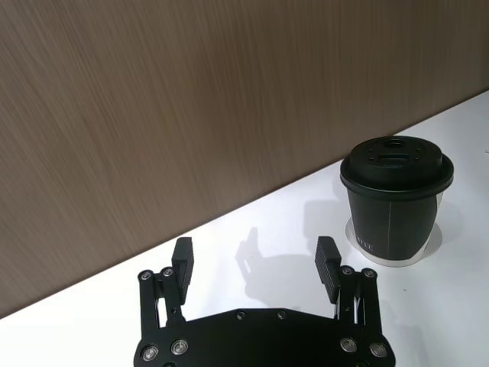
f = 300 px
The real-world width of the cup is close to 86mm.
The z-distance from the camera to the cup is 231mm.
